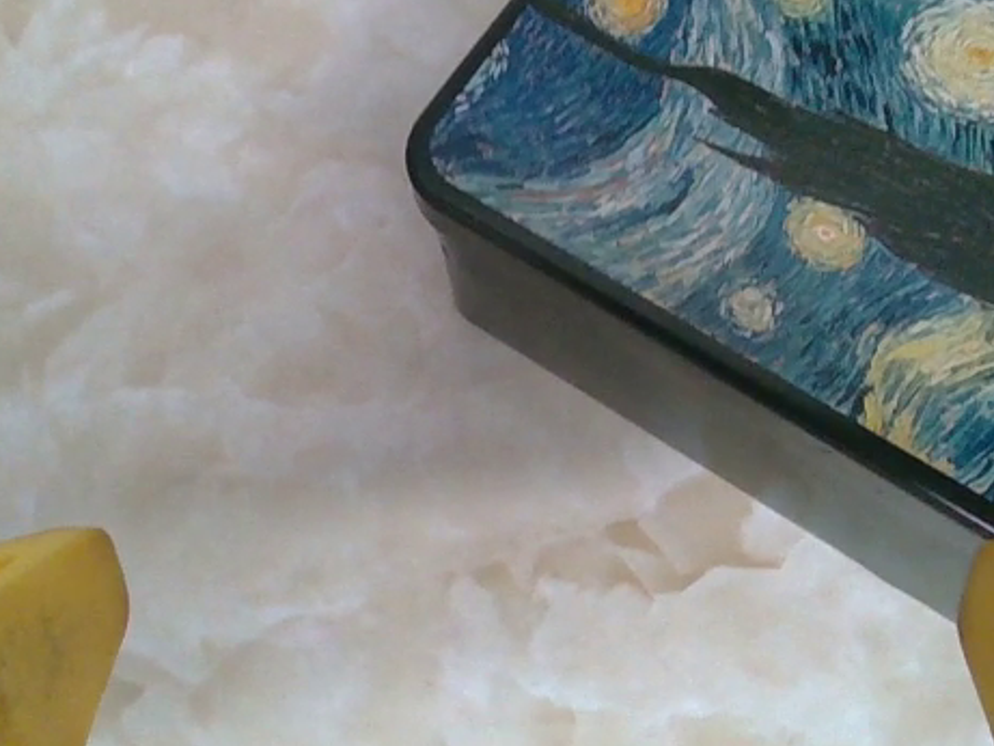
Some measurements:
Would moving the gripper 18 cm in its pointing direction leave it still before the tin box @ (895, 177)? Return a boolean. Answer: False
how far left or right do the fingers have to go to be in line with the tin box @ (895, 177)
Answer in a sentence. Answer: It's 6.9 cm right.
